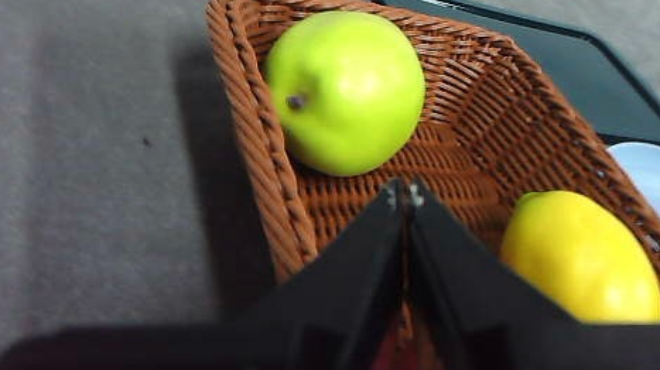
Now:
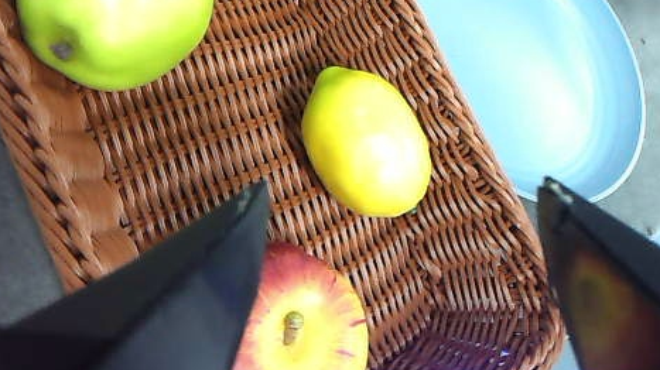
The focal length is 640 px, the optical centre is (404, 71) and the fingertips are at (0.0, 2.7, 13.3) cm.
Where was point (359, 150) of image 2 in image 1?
[581, 255]
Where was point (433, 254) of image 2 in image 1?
out of view
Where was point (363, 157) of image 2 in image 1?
[587, 263]
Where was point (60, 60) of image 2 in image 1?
[293, 113]
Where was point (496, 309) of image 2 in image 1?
out of view
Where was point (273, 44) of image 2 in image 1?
[460, 195]
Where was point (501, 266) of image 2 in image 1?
out of view
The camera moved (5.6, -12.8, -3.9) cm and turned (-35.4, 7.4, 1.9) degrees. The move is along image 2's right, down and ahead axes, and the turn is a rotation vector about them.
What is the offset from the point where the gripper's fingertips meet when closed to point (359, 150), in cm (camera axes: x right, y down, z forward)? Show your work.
Same point in image 1: (581, 255)
Lens distortion: small
Without the rotation = (581, 255) rotated by (35.4, -7.4, -1.9) degrees = (494, -159)
Shift in y = -159 - 150 = -309 px
Pixels from centre = -159 - 71 = -230 px
Depth = (focal length · move down - pixels from centre · move ahead) / shift = (640 · (-12.8) - (-230) · (-3.9)) / (-309) = (-8192 - 897) / (-309) = -9089 / (-309) = 29.4 cm
Right of the camera = (x - centre x) · depth / focal length = (359 - 404) · 29.4 / 640 = -2.1 cm
Down from the camera = (y - centre y) · depth / focal length = (150 - 71) · 29.4 / 640 = 3.6 cm
From the fingertips = (right, down, depth) - fingertips = (-2.1, 3.6, 29.4) - (0.0, 2.7, 13.3) = (-2.1, 0.9, 16.1) cm
Is that point where the fingertips would close? no
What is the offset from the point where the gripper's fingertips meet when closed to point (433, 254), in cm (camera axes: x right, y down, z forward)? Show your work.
Same point in image 1: out of view, so can't triangulate
Estimated depth ≈ 34.2 cm
Right of the camera = (x - centre x) · depth / focal length = (433 - 404) · 34.2 / 640 = 1.5 cm
Down from the camera = (y - centre y) · depth / focal length = (254 - 71) · 34.2 / 640 = 9.8 cm
From the fingertips = (right, down, depth) - fingertips = (1.5, 9.8, 34.2) - (0.0, 2.7, 13.3) = (1.5, 7.1, 20.9) cm
Is that point where the fingertips would close? no
